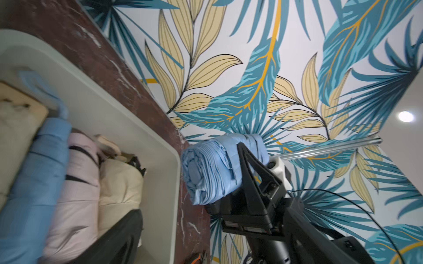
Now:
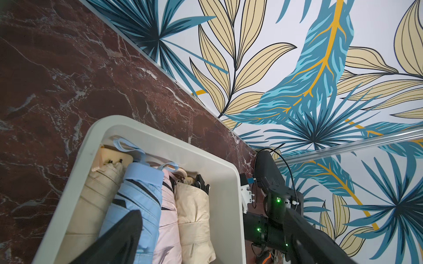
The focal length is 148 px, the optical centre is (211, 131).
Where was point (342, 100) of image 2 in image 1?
[269, 118]
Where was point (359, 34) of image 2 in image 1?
[283, 68]
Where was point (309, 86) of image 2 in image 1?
[248, 101]
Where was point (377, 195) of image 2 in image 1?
hidden
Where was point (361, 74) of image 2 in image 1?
[282, 100]
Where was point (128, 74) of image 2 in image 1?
[60, 25]
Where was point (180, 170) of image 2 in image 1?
[113, 147]
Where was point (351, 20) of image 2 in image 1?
[279, 55]
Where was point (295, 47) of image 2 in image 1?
[241, 63]
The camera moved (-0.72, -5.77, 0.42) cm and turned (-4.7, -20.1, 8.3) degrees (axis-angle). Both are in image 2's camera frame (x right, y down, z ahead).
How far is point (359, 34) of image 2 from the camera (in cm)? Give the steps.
Match in image 1: (283, 68)
Lens distortion: small, but non-square pixels can throw off triangulation
Estimated depth: about 38.3 cm
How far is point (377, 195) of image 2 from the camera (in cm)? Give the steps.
Match in image 1: hidden, so can't triangulate
Estimated depth: about 61.8 cm
